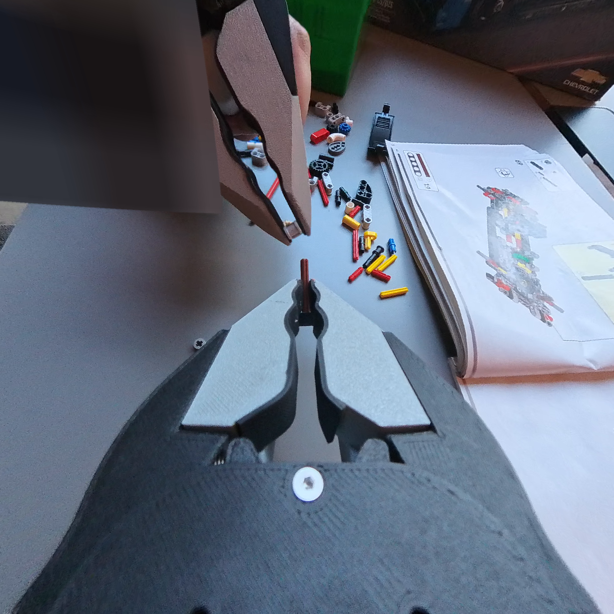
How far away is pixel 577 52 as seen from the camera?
35.6cm

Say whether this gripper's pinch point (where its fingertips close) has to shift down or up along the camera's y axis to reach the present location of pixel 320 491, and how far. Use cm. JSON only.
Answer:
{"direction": "down", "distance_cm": 5.0}

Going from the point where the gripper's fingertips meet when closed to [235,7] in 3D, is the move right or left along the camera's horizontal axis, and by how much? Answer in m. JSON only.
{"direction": "left", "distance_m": 0.031}

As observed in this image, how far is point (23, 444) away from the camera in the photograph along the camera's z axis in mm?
143

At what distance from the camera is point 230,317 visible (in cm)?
18.7

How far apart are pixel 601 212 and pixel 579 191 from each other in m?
0.033

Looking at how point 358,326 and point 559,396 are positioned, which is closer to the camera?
point 358,326

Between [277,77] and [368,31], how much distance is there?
486 mm

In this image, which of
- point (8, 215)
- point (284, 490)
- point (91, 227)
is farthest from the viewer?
point (8, 215)

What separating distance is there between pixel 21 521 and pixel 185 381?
14.7 cm

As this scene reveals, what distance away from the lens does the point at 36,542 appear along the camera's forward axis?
0.413ft

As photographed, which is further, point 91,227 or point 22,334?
point 91,227

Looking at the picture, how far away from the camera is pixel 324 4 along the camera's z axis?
0.850 feet

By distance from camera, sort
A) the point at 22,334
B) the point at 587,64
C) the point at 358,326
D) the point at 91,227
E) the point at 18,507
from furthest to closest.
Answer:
the point at 587,64, the point at 91,227, the point at 22,334, the point at 18,507, the point at 358,326

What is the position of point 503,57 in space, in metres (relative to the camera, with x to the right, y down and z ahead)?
(0.300, -0.382, 0.394)

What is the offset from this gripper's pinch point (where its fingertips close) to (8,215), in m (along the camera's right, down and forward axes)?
(-0.607, -0.173, 0.372)

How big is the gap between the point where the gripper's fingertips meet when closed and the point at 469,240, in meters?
0.159

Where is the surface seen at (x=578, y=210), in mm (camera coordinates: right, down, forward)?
(264, -93, 250)

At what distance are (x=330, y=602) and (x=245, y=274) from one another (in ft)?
0.618

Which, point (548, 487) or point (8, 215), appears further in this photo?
point (8, 215)

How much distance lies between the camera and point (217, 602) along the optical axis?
0.037 meters

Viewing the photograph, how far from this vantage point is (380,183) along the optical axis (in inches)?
10.48

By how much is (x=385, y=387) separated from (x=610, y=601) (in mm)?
189

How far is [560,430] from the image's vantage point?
0.165 metres

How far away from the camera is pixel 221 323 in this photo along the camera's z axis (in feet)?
0.606

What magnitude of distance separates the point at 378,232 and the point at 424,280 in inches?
2.39

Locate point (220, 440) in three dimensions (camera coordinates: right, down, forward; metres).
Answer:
(-0.020, 0.032, 0.061)
